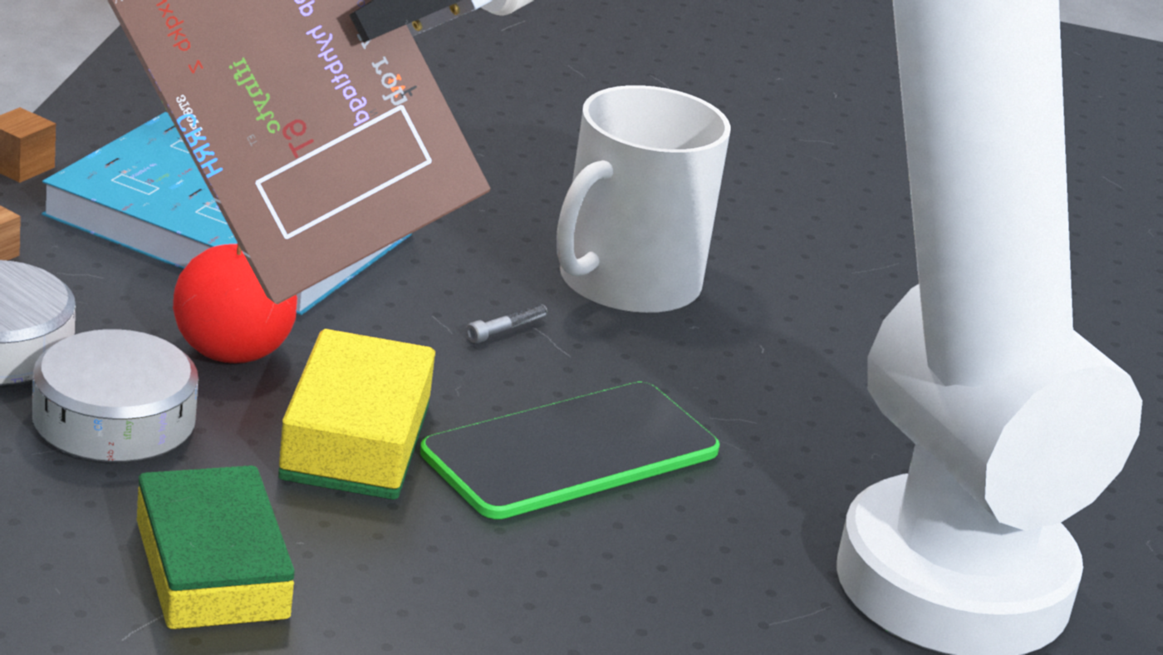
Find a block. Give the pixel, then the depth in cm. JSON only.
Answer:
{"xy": [26, 145], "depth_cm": 151.3}

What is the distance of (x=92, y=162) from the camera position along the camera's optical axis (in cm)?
150.7

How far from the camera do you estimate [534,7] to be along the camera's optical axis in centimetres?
186.7

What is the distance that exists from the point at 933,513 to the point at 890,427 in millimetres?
188

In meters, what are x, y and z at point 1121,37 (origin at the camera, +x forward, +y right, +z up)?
(1.971, 0.433, 0.232)

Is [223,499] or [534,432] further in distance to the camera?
[534,432]

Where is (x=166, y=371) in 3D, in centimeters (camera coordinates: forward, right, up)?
(129.1, -21.8, -2.3)

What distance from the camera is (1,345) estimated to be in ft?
4.277

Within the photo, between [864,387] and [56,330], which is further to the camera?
[864,387]

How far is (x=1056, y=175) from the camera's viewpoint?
1107mm

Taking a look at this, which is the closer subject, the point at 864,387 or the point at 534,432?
the point at 534,432

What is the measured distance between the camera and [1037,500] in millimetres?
1190

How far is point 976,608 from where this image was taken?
3.964 feet

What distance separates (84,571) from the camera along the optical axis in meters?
1.193

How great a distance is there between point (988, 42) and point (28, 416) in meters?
0.557

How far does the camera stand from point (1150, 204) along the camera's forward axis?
5.610 ft

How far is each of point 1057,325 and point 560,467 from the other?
291 millimetres

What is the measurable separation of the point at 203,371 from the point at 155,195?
0.164 meters

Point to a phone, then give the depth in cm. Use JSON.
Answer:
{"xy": [567, 450], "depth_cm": 132.7}
